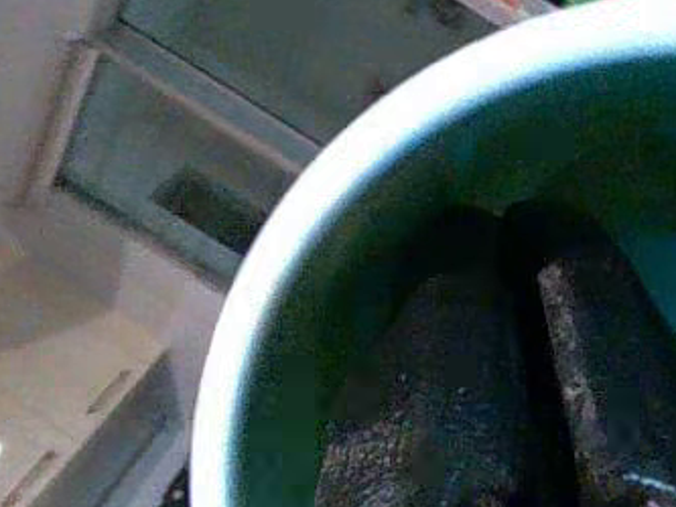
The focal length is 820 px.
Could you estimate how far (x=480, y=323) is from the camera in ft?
0.232

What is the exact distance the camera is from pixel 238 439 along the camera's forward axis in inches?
3.19

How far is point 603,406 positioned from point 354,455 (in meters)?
0.019

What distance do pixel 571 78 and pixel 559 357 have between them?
0.024m

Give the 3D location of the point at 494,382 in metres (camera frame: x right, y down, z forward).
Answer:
(0.012, 0.010, 0.064)

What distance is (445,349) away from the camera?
0.068 meters

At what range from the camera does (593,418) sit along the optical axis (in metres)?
0.059

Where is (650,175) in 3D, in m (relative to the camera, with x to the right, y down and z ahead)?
(0.046, -0.011, 0.114)

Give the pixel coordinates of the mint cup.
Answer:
(607, 94)

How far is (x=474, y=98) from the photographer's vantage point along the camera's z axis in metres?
0.067

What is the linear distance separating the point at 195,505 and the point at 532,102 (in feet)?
0.165

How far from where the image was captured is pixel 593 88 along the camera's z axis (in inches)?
2.92

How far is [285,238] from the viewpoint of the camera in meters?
0.074

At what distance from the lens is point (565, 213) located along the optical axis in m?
0.088

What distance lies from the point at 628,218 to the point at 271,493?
6.7 cm
